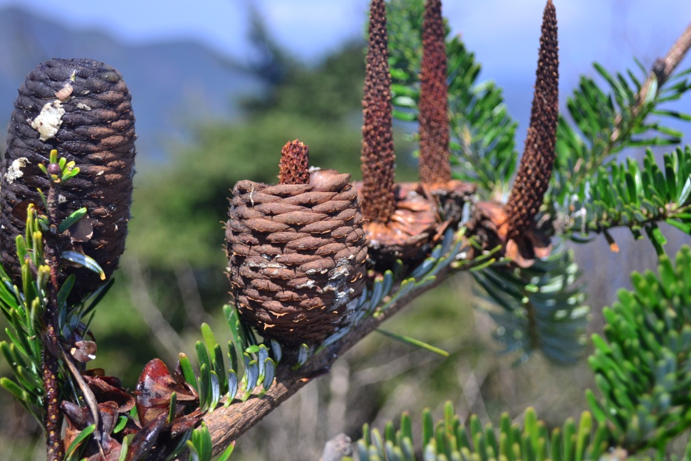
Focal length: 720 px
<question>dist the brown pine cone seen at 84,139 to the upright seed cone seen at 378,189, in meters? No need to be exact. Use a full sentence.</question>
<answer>The segment joining the brown pine cone seen at 84,139 and the upright seed cone seen at 378,189 has a length of 0.09 m.</answer>
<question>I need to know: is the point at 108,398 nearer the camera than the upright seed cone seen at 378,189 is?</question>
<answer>Yes.</answer>
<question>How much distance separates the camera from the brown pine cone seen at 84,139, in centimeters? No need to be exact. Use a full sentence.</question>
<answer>The estimated depth of the brown pine cone seen at 84,139 from the camera is 18 cm.</answer>
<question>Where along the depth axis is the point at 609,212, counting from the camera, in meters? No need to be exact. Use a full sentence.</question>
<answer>The point at 609,212 appears at a camera distance of 0.23 m.</answer>
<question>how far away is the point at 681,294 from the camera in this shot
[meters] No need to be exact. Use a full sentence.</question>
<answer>Relative to the camera, the point at 681,294 sits at a depth of 0.14 m.</answer>
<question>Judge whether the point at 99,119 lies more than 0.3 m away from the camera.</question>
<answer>No.</answer>
